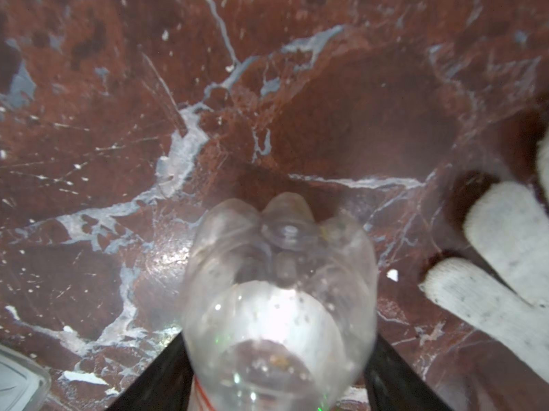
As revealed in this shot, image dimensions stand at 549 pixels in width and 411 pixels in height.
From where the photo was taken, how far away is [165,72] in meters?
0.085

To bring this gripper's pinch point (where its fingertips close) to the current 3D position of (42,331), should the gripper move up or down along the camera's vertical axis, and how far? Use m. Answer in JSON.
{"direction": "down", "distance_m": 0.019}

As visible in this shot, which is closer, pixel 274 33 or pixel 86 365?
pixel 274 33

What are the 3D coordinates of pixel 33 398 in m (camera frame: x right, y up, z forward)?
(-0.148, -0.111, 0.141)

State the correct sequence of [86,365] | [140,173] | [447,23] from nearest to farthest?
[447,23] < [140,173] < [86,365]

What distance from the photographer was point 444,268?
11.0 cm

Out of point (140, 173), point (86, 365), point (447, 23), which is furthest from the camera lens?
point (86, 365)

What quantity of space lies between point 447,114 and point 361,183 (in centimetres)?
3.9

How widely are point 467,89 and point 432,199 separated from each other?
4.1cm

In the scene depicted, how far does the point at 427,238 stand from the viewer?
4.34 inches

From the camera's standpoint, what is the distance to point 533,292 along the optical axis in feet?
0.375

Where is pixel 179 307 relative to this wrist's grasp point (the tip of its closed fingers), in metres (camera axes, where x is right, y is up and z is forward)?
(-0.052, -0.001, 0.034)

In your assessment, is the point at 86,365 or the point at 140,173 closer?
the point at 140,173

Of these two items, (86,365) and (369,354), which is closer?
(369,354)

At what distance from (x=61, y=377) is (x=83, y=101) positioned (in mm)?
172

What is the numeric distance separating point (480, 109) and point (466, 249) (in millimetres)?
61

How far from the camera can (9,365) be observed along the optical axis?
0.138 m

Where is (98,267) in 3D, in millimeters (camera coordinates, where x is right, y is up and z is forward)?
(-90, -30, 118)

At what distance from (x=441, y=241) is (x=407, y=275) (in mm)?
23

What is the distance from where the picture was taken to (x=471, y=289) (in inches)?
4.46

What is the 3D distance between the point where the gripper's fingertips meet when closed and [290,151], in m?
0.072

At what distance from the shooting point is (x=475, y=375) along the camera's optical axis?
0.485ft

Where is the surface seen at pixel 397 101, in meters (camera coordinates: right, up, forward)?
(0.047, 0.037, 0.088)

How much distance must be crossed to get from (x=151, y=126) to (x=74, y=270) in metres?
0.085

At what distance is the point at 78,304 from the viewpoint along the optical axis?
0.420 feet

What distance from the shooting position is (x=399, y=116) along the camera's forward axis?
0.090 m

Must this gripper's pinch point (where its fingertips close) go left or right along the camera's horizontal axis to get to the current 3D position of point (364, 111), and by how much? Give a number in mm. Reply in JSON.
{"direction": "right", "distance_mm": 35}
